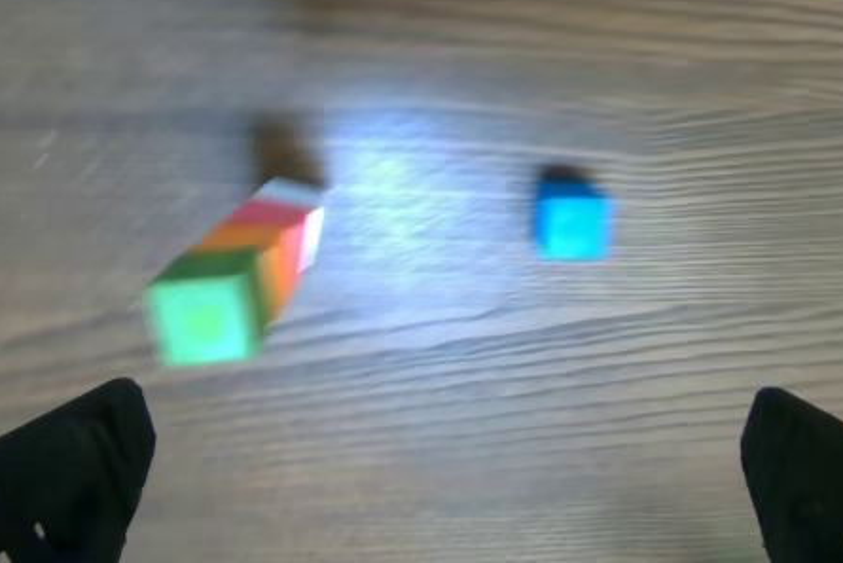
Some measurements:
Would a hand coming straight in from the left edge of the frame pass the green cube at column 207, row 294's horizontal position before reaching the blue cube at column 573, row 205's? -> yes
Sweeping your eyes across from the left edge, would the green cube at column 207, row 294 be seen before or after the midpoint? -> before
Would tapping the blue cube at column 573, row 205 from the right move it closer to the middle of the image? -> yes
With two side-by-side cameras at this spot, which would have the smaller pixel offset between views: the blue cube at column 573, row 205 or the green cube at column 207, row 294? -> the blue cube
